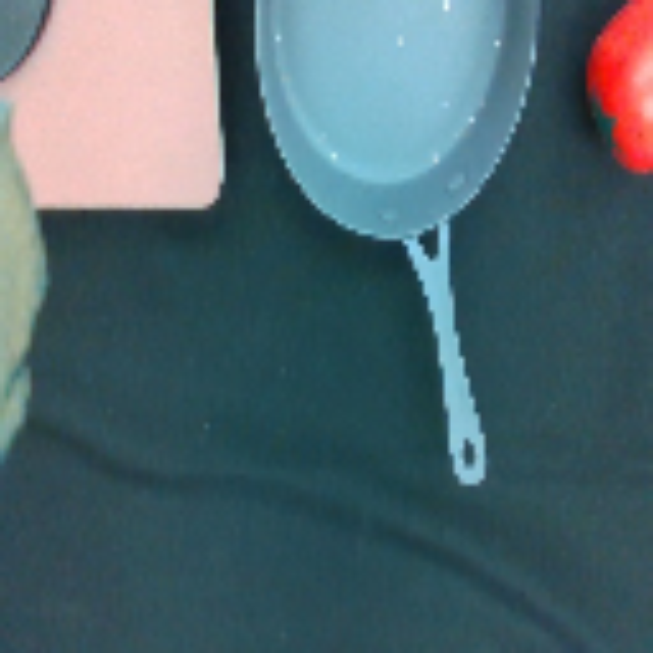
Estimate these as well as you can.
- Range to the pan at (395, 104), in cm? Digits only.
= 29.4
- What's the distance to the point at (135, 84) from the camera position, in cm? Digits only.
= 27.8
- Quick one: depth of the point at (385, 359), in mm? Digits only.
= 337
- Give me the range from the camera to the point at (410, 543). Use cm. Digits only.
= 37.6
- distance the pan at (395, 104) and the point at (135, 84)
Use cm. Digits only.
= 11.8
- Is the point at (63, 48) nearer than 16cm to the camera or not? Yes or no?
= No.
